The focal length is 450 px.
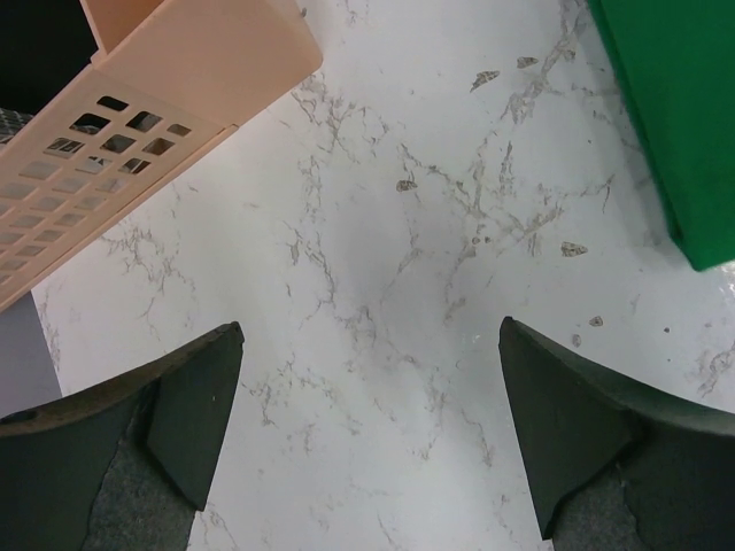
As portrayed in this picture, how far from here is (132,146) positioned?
0.242 m

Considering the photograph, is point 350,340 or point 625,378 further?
point 350,340

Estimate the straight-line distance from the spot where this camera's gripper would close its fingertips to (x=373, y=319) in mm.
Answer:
87

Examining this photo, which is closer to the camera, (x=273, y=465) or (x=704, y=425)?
(x=704, y=425)

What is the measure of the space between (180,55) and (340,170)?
9.1cm

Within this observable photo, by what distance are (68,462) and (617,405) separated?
8.9 centimetres

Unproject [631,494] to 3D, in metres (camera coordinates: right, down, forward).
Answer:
(0.043, 0.036, 0.074)

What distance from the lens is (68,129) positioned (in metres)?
0.209

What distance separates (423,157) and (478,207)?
38 millimetres

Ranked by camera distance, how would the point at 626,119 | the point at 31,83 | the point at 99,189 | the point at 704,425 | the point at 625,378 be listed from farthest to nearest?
1. the point at 99,189
2. the point at 31,83
3. the point at 626,119
4. the point at 625,378
5. the point at 704,425

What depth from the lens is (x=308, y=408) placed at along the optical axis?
25.0 centimetres

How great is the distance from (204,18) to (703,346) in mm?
247

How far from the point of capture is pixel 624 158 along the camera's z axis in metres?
0.195

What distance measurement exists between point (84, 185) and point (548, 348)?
0.855ft

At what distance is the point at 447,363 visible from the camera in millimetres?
223

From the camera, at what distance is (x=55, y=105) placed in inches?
7.60

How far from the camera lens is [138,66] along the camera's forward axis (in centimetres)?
19.1

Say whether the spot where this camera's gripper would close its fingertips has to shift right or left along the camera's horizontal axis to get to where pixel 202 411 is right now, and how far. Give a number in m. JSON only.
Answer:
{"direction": "left", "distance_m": 0.042}

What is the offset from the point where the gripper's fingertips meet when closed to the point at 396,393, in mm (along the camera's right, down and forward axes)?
(13, 41, 83)

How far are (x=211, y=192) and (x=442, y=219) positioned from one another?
0.143 m

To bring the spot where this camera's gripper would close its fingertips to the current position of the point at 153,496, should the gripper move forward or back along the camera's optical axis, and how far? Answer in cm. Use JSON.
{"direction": "back", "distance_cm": 5.9}

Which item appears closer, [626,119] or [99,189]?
[626,119]

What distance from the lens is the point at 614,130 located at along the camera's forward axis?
196 mm

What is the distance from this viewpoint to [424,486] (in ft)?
0.746

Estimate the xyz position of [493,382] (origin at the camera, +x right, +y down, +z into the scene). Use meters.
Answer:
(0.057, 0.051, 0.215)

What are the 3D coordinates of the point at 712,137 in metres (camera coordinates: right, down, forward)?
(0.130, -0.054, 0.171)

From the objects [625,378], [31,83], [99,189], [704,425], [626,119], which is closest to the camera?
[704,425]
